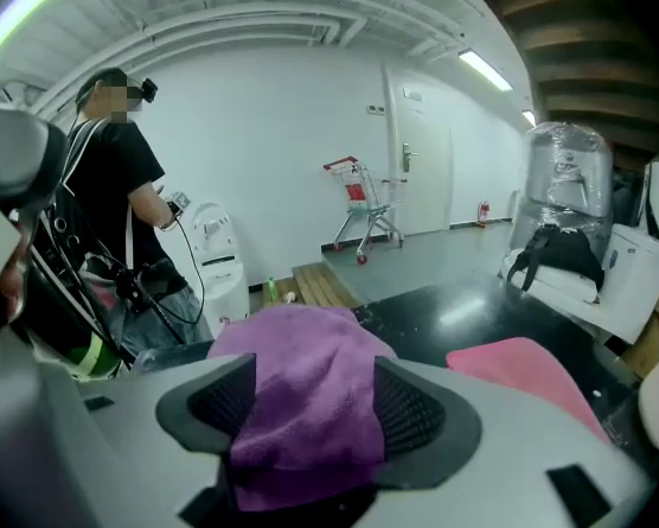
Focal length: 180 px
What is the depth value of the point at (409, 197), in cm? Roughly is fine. 205 cm.
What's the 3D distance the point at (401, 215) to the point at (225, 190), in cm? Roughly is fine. 194 cm.
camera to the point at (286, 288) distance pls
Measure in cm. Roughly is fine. 169 cm.
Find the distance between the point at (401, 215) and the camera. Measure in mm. 2105 mm.
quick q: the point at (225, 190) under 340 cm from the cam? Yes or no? Yes.
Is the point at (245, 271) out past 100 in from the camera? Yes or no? No.
